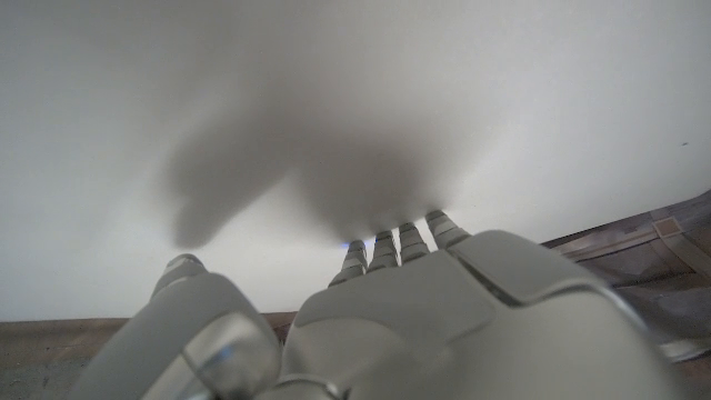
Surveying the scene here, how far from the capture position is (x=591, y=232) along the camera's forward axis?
1.402 ft

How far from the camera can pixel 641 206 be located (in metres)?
0.285

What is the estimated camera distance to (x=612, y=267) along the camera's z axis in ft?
1.326

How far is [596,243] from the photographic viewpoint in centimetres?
42.3

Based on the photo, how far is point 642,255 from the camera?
38.7 cm

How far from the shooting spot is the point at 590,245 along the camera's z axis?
1.402 feet
